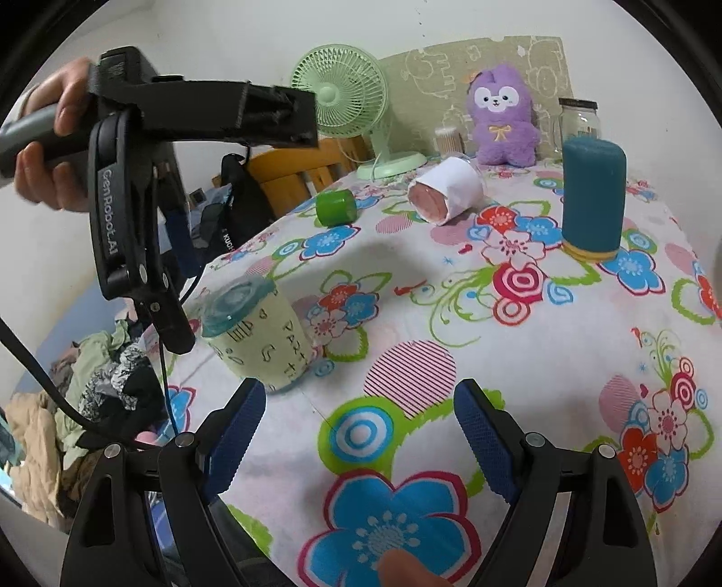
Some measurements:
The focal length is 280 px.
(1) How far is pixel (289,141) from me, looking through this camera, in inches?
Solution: Around 4.3 in.
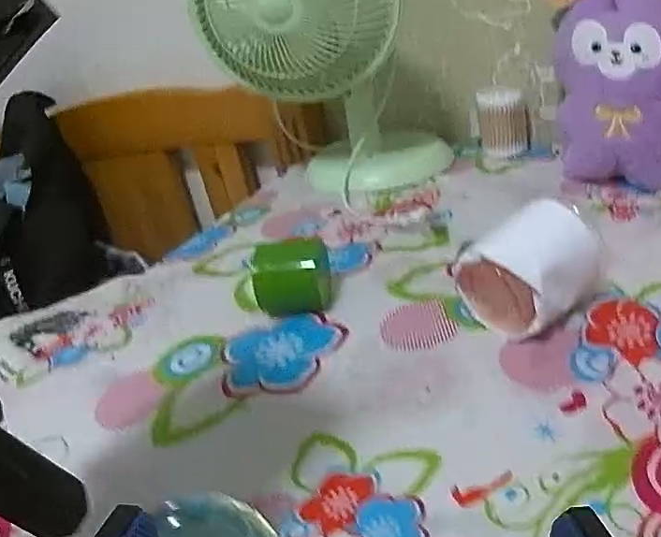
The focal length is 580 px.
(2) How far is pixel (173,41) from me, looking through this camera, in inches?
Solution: Around 33.8 in.
